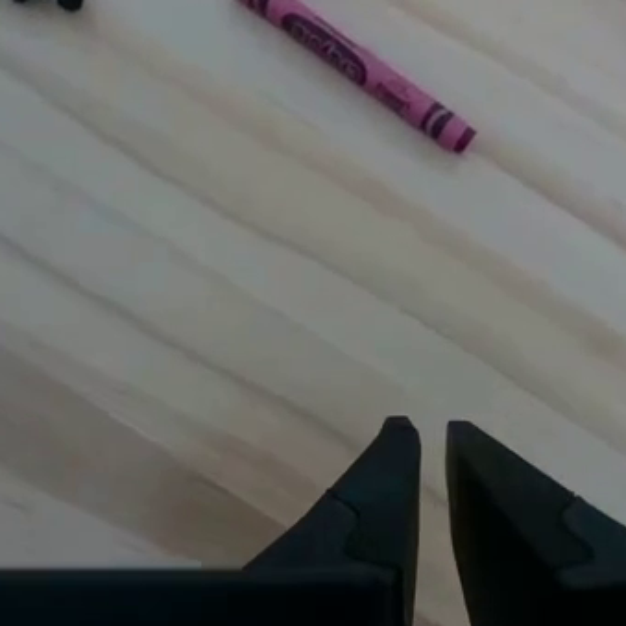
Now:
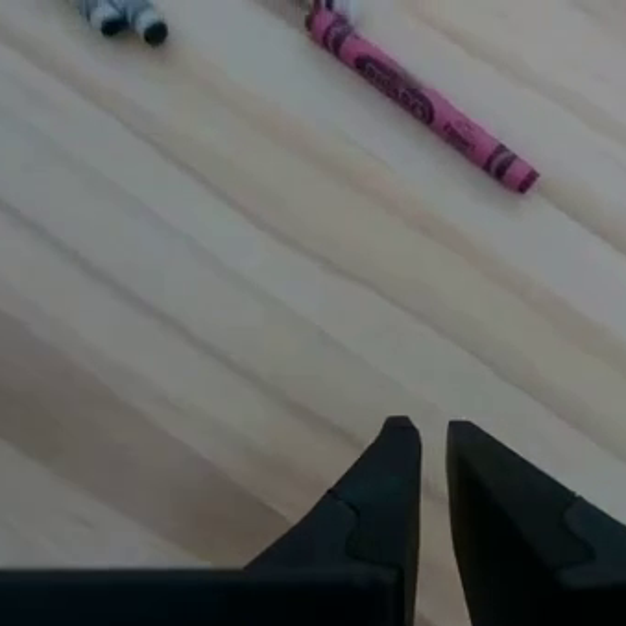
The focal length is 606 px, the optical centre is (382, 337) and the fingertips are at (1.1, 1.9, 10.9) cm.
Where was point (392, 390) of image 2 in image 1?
[351, 367]
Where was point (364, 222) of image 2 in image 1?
[302, 189]
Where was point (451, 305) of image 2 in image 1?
[398, 272]
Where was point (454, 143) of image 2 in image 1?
[388, 103]
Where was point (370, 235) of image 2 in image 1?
[309, 203]
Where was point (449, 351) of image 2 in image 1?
[403, 322]
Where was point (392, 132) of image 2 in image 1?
[324, 94]
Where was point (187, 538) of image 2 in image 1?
[153, 533]
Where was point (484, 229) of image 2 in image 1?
[425, 192]
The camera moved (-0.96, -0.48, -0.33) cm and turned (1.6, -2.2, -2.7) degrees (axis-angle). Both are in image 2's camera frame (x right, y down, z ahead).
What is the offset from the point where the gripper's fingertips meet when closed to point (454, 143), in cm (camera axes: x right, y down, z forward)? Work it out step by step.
Match in image 1: (388, 103)
Lens distortion: small
Without the rotation = (388, 103) rotated by (-1.6, 2.2, 2.7) degrees = (422, 123)
Shift in x = 422 − 454 = -32 px
Pixels from centre = 422 − 382 = 40 px
Depth = (focal length × move right − pixels from centre × move ahead) / shift = (606 × (-0.96) − 40 × (-0.33)) / (-32) = (-581.76 − (-13.2)) / (-32) = -568.56 / (-32) = 17.8 cm
Right of the camera = (x − centre x) × depth / focal length = (454 − 382) × 17.8 / 606 = 2.1 cm
Down from the camera = (y − centre y) × depth / focal length = (143 − 337) × 17.8 / 606 = -5.7 cm
From the fingertips = (right, down, depth) − fingertips = (2.1, -5.7, 17.8) − (1.1, 1.9, 10.9) = (1.0, -7.6, 6.9) cm
If I closed now, would that point be between the fingertips? no
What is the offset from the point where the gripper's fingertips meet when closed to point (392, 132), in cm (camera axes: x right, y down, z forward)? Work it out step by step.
Match in image 1: (324, 94)
Lens distortion: small
Without the rotation = (324, 94) rotated by (-1.6, 2.2, 2.7) degrees = (359, 112)
Shift in x = 359 − 392 = -33 px
Pixels from centre = 359 − 382 = -23 px
Depth = (focal length × move right − pixels from centre × move ahead) / shift = (606 × (-0.96) − (-23) × (-0.33)) / (-33) = (-581.76 − 7.59) / (-33) = -589.35 / (-33) = 17.9 cm
Right of the camera = (x − centre x) × depth / focal length = (392 − 382) × 17.9 / 606 = 0.3 cm
Down from the camera = (y − centre y) × depth / focal length = (132 − 337) × 17.9 / 606 = -6.1 cm
From the fingertips = (right, down, depth) − fingertips = (0.3, -6.1, 17.9) − (1.1, 1.9, 10.9) = (-0.8, -8.0, 7.0) cm
If I closed now, would that point be between the fingertips? no
